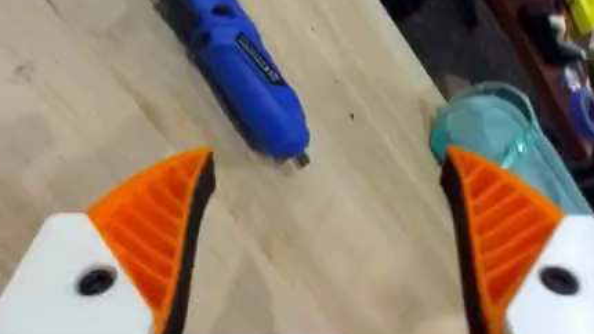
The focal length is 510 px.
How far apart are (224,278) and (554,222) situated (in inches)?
6.18

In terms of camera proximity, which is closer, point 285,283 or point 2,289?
point 2,289

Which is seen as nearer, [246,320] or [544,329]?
[544,329]

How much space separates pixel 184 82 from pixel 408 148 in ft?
0.615

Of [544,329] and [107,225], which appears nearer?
[544,329]

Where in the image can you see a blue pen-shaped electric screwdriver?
(213, 26)

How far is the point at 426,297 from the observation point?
0.434 metres

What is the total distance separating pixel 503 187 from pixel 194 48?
0.123 metres

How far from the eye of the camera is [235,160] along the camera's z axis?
0.230 m

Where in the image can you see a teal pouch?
(496, 135)

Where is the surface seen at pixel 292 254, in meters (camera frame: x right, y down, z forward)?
(-0.002, 0.048, 0.281)

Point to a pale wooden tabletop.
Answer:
(32, 116)

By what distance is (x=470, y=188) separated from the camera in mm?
155

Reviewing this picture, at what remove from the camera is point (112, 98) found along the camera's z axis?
0.589 ft

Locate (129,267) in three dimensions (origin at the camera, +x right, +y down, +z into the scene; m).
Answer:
(-0.041, 0.025, 0.127)

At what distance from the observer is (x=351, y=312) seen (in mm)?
347

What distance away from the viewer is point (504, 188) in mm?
154

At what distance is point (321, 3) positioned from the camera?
24.2cm

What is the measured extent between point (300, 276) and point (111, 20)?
0.178 metres

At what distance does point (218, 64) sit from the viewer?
20.0cm
